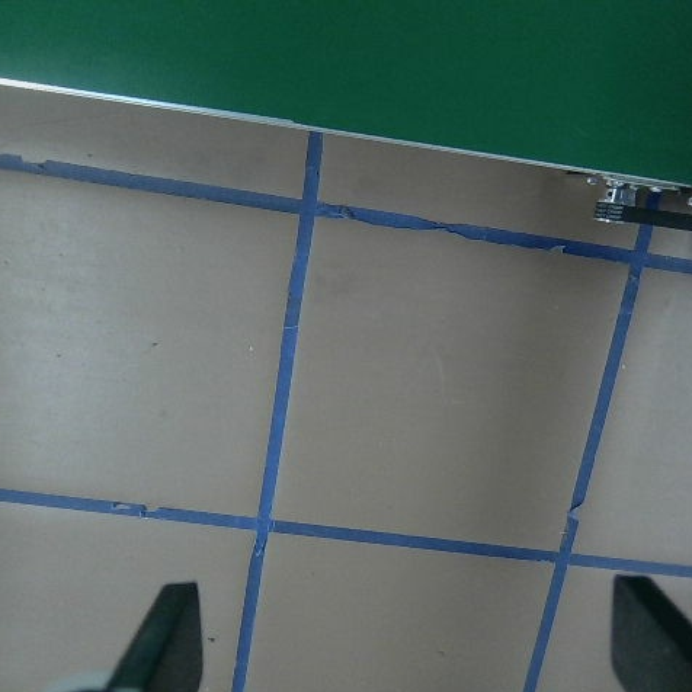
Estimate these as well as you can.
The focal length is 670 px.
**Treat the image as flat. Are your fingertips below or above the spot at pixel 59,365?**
below

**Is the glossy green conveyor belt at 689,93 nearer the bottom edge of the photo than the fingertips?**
no

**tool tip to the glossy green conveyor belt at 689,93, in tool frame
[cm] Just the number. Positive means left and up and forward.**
[-18.2, 18.4, 24.3]

